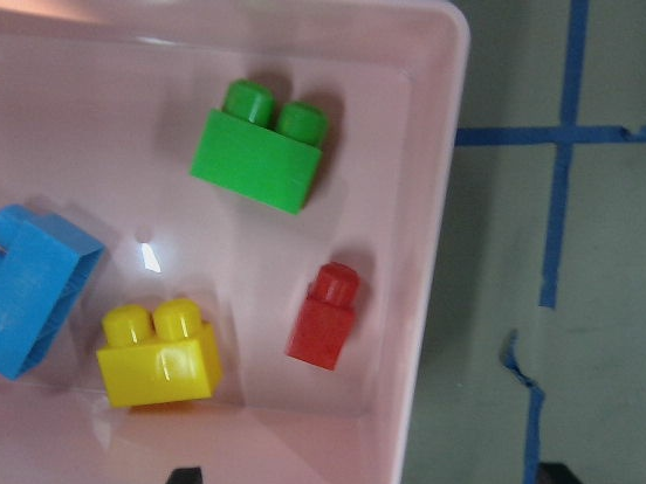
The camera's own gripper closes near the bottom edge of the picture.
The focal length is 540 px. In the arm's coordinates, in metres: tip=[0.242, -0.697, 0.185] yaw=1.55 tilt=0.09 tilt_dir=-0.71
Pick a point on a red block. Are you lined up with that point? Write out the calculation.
Red block: pixel (324, 324)
Going straight down, the gripper lands at: (363, 325)
Gap right in the picture: about -0.022 m
Gap up in the picture: about 0.008 m
Picture right, in the arm's axes = (cos(yaw), sin(yaw)) = (cos(1.55), sin(1.55)) = (0.021, 1.000)
Picture up, in the arm's axes = (-sin(yaw), cos(yaw)) = (-1.000, 0.021)
Move = gap right * picture right + gap up * picture up = -0.022 * (0.021, 1.000) + 0.008 * (-1.000, 0.021) = (-0.008, -0.022) m
Goal = tip + move = (0.242, -0.697) + (-0.008, -0.022) = (0.234, -0.719) m
Length of the move = sqrt((-0.008)^2 + (-0.022)^2) = 0.023 m
Lined up (within 0.02 m)? 0.023 >= 0.02, so no
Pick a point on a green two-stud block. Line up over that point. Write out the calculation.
Green two-stud block: pixel (248, 158)
Going straight down, the gripper lands at: (363, 325)
Gap right in the picture: about -0.062 m
Gap up in the picture: about 0.102 m
Picture right, in the arm's axes = (cos(yaw), sin(yaw)) = (cos(1.55), sin(1.55)) = (0.021, 1.000)
Picture up, in the arm's axes = (-sin(yaw), cos(yaw)) = (-1.000, 0.021)
Move = gap right * picture right + gap up * picture up = -0.062 * (0.021, 1.000) + 0.102 * (-1.000, 0.021) = (-0.103, -0.060) m
Goal = tip + move = (0.242, -0.697) + (-0.103, -0.060) = (0.139, -0.757) m
Length of the move = sqrt((-0.103)^2 + (-0.060)^2) = 0.119 m
Lined up before moving (within 0.02 m)? 0.119 >= 0.02, so no
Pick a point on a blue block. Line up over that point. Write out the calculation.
Blue block: pixel (31, 283)
Going straight down, the gripper lands at: (363, 325)
Gap right in the picture: about -0.190 m
Gap up in the picture: about 0.034 m
Picture right, in the arm's axes = (cos(yaw), sin(yaw)) = (cos(1.55), sin(1.55)) = (0.021, 1.000)
Picture up, in the arm's axes = (-sin(yaw), cos(yaw)) = (-1.000, 0.021)
Move = gap right * picture right + gap up * picture up = -0.190 * (0.021, 1.000) + 0.034 * (-1.000, 0.021) = (-0.038, -0.189) m
Goal = tip + move = (0.242, -0.697) + (-0.038, -0.189) = (0.204, -0.886) m
Length of the move = sqrt((-0.038)^2 + (-0.189)^2) = 0.193 m
Lined up before moving (within 0.02 m)? 0.193 >= 0.02, so no
